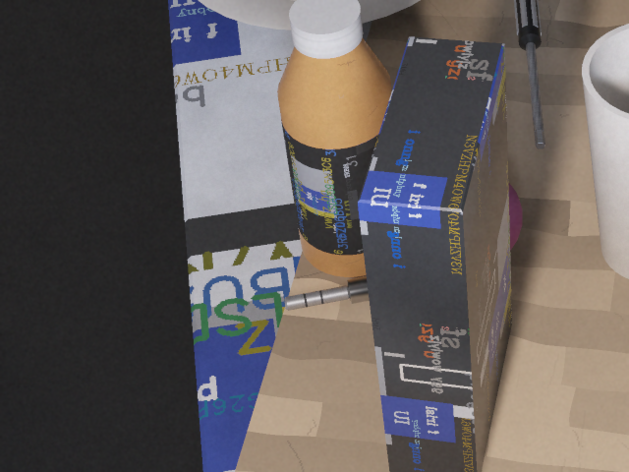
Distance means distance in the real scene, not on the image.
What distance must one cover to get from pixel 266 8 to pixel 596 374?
0.299 metres

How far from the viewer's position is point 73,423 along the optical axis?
1.911 m

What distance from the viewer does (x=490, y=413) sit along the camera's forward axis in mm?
699

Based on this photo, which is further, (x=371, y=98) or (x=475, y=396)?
(x=371, y=98)

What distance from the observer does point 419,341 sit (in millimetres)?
623

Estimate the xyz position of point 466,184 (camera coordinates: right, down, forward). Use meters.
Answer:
(0.053, -0.018, 0.575)

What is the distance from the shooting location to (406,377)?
64.0 centimetres

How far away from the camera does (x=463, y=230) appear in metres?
0.573

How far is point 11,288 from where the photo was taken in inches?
81.54

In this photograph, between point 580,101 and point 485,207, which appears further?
point 580,101

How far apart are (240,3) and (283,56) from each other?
0.042m

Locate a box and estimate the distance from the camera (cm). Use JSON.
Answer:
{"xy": [439, 253], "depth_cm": 58.4}

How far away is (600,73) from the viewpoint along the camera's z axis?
0.714 metres

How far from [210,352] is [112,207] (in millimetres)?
1422

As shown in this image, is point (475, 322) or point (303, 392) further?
point (303, 392)

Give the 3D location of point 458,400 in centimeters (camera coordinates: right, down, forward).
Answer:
(5.6, 6.4, 64.3)

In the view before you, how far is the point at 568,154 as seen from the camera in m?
0.814

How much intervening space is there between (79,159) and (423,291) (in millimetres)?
1666
